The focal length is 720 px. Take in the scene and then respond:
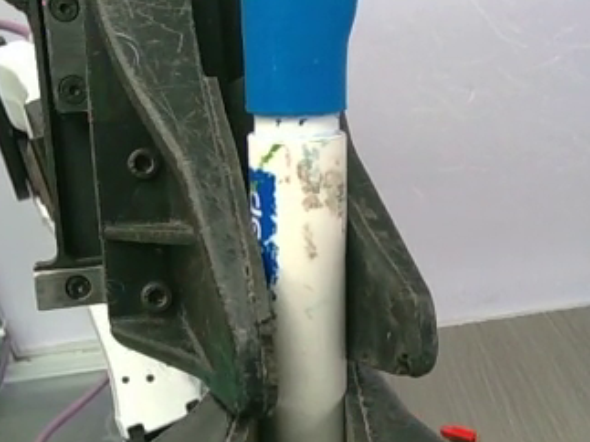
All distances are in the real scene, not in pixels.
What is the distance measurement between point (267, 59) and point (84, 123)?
8.0 centimetres

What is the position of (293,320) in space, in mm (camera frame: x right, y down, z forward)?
(0, 15, 108)

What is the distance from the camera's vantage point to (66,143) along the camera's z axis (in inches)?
6.68

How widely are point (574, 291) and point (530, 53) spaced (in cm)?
32.5

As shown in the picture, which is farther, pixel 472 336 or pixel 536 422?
pixel 472 336

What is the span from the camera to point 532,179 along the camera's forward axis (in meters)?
0.828

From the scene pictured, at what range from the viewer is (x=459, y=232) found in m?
0.856

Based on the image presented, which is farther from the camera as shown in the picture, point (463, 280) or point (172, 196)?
point (463, 280)

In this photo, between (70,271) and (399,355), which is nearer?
(399,355)

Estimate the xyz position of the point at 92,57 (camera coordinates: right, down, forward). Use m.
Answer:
(-0.043, -0.034, 0.155)

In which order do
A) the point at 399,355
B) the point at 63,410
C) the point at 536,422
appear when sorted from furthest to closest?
the point at 63,410
the point at 536,422
the point at 399,355

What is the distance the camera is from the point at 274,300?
10.9 cm

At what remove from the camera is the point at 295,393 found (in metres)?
0.111

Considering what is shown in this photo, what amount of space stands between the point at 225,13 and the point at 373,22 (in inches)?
23.27

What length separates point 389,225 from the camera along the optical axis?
11.4 centimetres

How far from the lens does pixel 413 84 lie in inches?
30.14

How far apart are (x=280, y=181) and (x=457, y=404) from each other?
2.211 feet

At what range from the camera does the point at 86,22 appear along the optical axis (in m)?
0.152

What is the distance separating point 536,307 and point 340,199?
2.861 ft

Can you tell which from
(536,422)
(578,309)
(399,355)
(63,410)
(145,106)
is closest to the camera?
(399,355)

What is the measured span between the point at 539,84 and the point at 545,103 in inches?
0.88

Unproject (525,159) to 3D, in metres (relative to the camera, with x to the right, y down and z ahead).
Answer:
(0.261, -0.069, 0.816)

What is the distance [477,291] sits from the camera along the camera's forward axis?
2.947 ft
